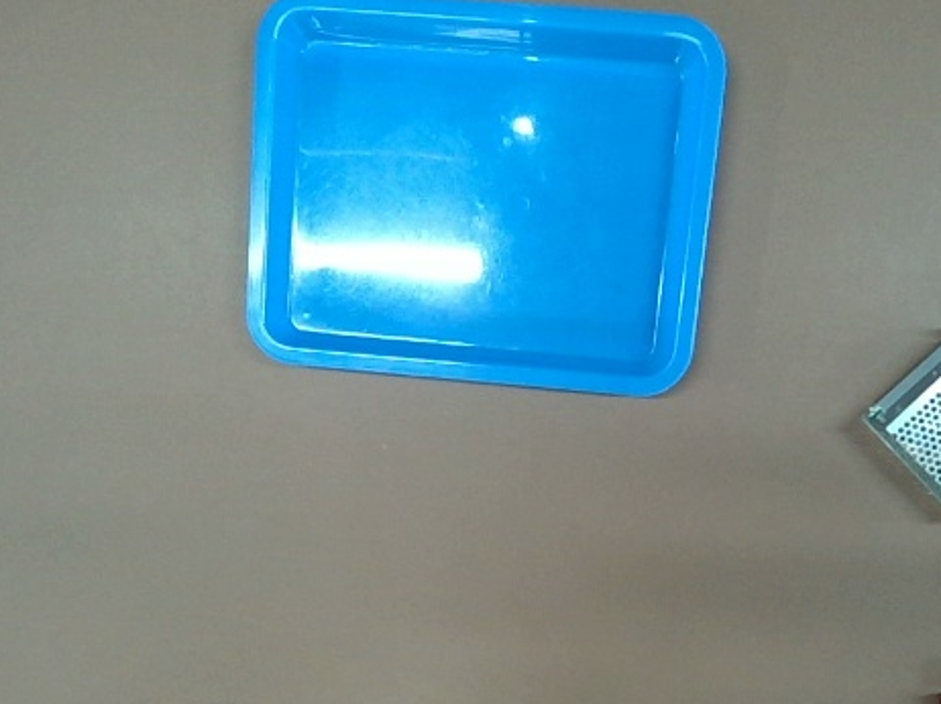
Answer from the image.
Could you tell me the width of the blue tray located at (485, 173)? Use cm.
33.1 centimetres.
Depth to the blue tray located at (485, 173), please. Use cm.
59.1 centimetres.
